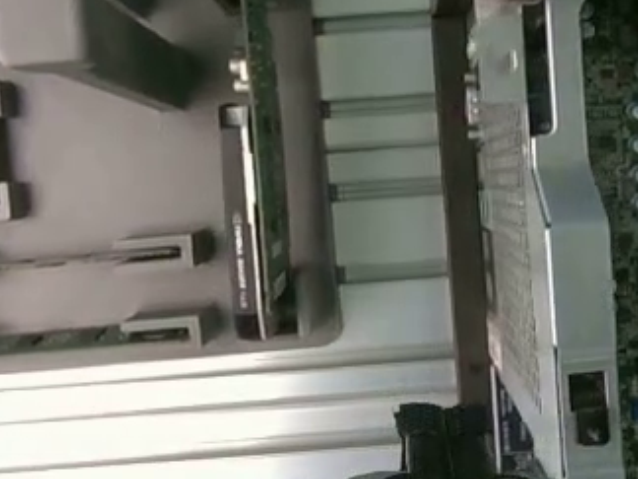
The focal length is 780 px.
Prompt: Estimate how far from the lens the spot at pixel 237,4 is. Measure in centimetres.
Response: Around 34.8 centimetres

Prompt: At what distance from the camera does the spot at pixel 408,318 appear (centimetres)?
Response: Around 37.2 centimetres

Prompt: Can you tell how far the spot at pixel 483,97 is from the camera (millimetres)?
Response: Around 311 millimetres

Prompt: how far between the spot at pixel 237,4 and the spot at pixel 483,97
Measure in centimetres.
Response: Around 12.0 centimetres

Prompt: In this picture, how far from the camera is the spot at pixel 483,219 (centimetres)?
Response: Around 34.3 centimetres

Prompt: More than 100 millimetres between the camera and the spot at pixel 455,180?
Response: Yes

